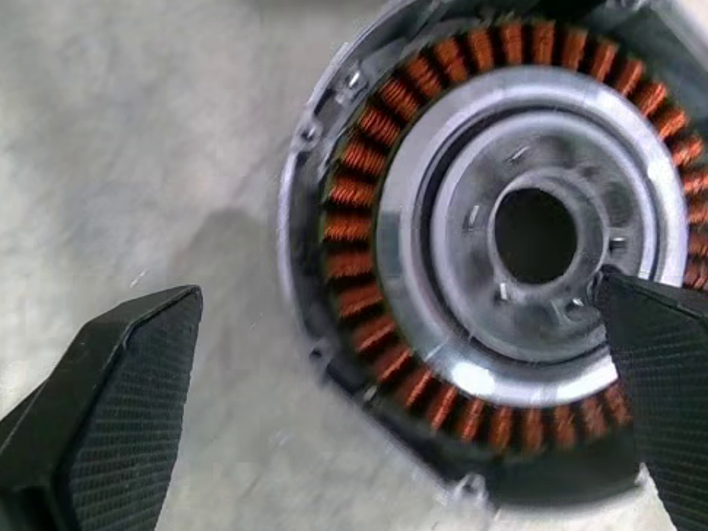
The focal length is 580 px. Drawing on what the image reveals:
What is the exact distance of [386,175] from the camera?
0.341 feet

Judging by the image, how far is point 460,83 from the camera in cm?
10.6

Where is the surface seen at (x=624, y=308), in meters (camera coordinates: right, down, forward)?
(0.043, 0.007, 0.092)

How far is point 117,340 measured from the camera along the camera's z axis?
0.230 feet

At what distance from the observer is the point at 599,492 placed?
0.106 m

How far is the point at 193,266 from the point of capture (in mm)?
115

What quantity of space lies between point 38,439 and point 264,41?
0.298 ft

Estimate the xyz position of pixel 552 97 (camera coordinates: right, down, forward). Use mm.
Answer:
(37, -32, 107)

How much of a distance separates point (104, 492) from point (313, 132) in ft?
0.225

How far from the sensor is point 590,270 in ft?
0.361

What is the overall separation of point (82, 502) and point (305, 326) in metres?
0.050

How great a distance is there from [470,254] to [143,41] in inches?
3.08

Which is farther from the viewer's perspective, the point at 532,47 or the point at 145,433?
the point at 532,47

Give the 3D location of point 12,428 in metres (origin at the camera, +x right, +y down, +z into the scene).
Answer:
(-0.038, 0.018, 0.063)

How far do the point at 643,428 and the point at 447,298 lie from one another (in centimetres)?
3.7

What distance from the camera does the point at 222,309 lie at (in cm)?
11.6

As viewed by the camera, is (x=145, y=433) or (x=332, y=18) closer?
(x=145, y=433)

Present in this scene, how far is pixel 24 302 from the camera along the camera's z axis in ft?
0.356

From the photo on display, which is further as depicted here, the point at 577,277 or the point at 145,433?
the point at 577,277

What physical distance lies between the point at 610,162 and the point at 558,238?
0.017 m

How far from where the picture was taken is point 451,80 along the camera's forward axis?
10.6cm
